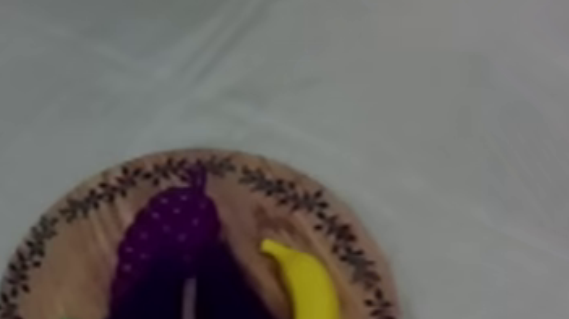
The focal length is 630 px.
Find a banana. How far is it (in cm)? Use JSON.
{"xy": [312, 289], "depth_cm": 44.4}
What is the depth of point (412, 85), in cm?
59.6
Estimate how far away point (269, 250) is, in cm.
48.4
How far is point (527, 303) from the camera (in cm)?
45.3
